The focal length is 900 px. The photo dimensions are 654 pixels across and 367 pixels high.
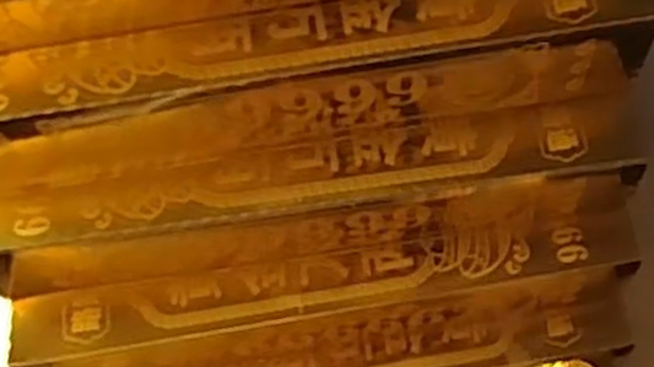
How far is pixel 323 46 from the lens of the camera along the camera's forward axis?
28.2 cm

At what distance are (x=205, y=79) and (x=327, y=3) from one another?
4.6cm

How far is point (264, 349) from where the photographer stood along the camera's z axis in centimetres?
36.6

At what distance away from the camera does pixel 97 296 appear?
1.130 feet

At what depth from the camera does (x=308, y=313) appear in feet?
1.103

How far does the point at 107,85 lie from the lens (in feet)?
0.920

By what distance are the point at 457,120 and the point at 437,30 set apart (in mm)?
45

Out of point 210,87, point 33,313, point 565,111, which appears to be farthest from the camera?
point 33,313

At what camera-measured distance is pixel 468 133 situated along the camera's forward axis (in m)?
0.313

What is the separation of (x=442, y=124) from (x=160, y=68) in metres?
0.098

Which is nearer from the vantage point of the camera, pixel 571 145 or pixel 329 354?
pixel 571 145

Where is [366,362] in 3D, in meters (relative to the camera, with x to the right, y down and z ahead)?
(0.016, 0.073, 0.373)

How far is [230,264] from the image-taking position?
13.46 inches

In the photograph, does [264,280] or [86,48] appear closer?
[86,48]

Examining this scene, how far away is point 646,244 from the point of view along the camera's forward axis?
1.606 feet

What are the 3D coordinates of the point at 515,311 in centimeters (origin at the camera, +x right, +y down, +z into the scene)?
(7.8, 5.3, 36.7)

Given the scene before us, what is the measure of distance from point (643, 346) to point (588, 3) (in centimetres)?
24.9

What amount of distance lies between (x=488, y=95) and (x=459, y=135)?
0.018 m

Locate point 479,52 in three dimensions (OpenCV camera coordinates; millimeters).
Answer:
(48, -41, 281)

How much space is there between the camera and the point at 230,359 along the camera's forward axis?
370mm

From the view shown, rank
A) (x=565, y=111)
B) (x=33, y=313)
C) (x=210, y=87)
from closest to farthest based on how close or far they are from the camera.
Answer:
(x=210, y=87) < (x=565, y=111) < (x=33, y=313)

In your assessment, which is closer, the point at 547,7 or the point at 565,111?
the point at 547,7

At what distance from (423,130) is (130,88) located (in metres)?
0.099
